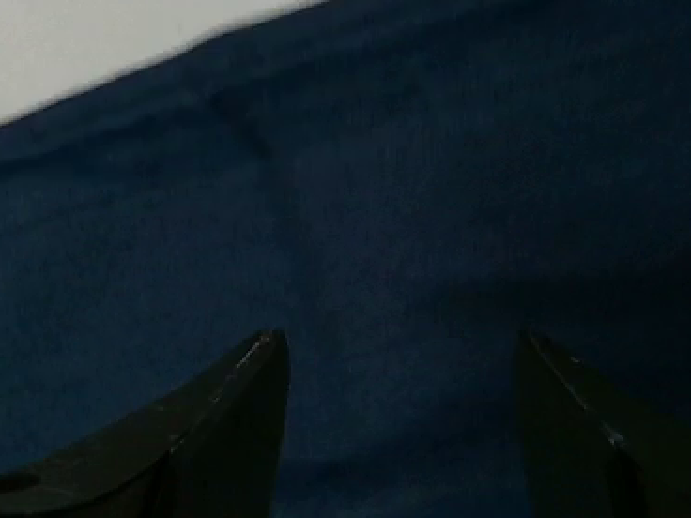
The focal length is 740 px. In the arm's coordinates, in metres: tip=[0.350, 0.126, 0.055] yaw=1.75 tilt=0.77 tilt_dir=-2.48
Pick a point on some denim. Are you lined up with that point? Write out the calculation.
Denim: at (676, 126)
Spot straight below the gripper: (469, 298)
Offset right in the image ≈ 0.047 m
Offset up in the image ≈ 0.042 m
Image right, in the arm's axes = (cos(yaw), sin(yaw)) = (cos(1.75), sin(1.75)) = (-0.178, 0.984)
Image up, in the arm's axes = (-sin(yaw), cos(yaw)) = (-0.984, -0.178)
Move = offset right × image right + offset up × image up = 0.047 × (-0.178, 0.984) + 0.042 × (-0.984, -0.178) = (-0.050, 0.039) m
New position = tip + move = (0.350, 0.126) + (-0.050, 0.039) = (0.300, 0.165) m
Distance to move = √((-0.050)² + 0.039²) = 0.063 m
Lined up (within 0.02 m)? 0.063 ≥ 0.02, so no
